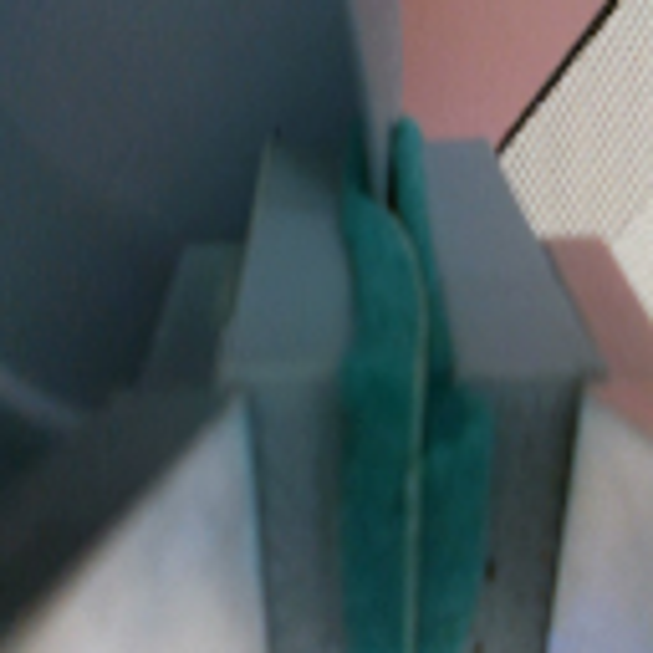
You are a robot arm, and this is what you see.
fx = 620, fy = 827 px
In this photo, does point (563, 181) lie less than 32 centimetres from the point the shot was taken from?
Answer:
yes
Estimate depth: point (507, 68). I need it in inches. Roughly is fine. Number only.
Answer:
8
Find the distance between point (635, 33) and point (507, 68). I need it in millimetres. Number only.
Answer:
43
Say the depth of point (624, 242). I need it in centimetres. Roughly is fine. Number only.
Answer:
23
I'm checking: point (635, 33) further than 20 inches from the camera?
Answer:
no
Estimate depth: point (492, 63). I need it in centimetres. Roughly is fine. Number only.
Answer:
21
